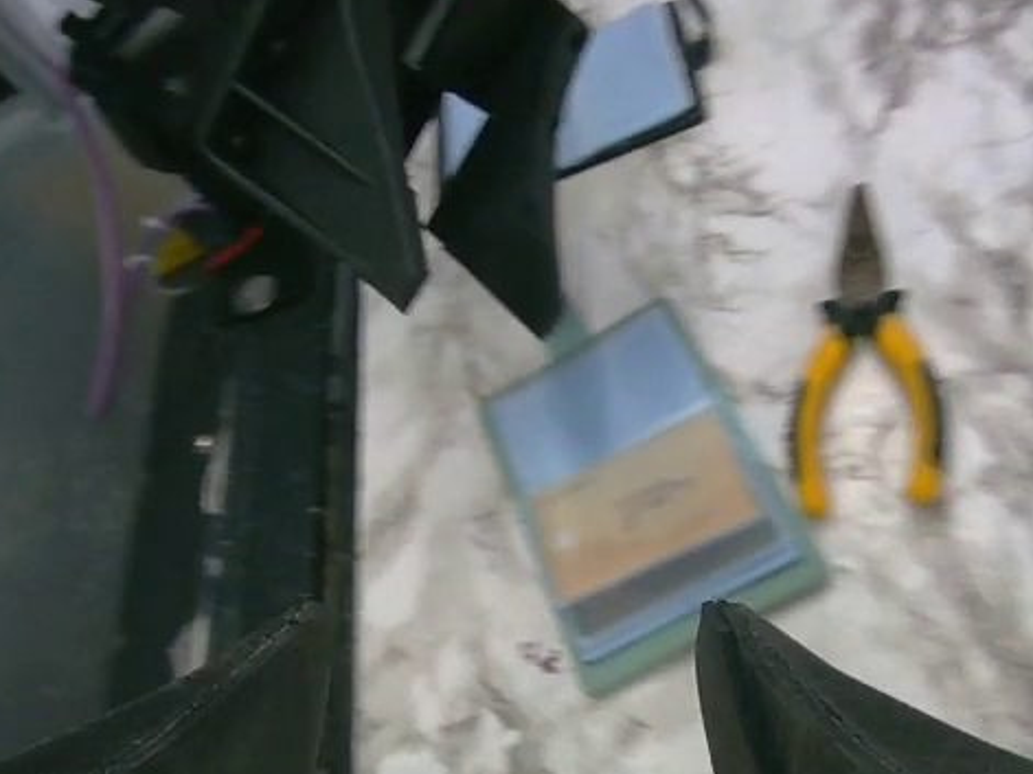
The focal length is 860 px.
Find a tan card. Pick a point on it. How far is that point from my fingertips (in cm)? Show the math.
Where the fingertips would meet: pixel (517, 628), depth ≈ 14.9 cm
Tan card: pixel (672, 492), depth ≈ 36.0 cm
Forward = object depth − fingertip depth = 36.0 − 14.9 = 21.1 cm
Right of the fingertips ≈ 5.6 cm
Down from the fingertips ≈ -2.9 cm
Distance = √(forward² + right² + down²) = √(21.1² + 5.6² + (-2.9)²) = 22.0 cm
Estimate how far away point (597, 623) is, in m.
0.348
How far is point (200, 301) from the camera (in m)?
0.556
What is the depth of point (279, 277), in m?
0.525
